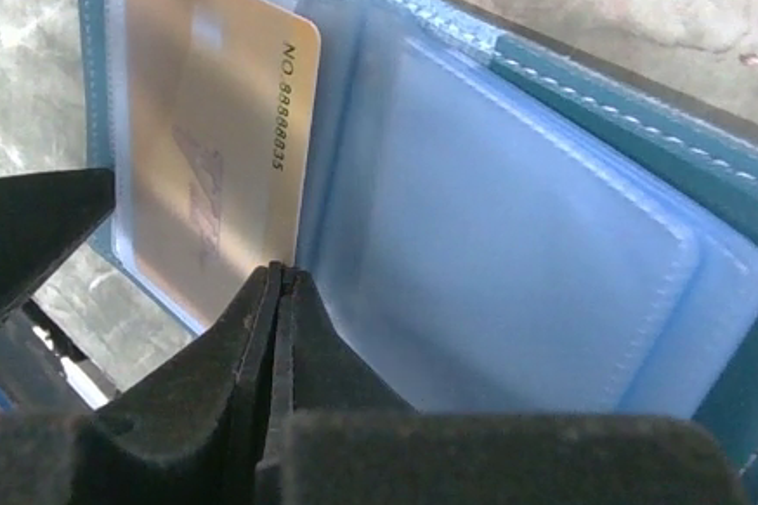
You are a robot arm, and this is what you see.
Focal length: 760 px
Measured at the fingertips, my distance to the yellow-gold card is 47 mm.
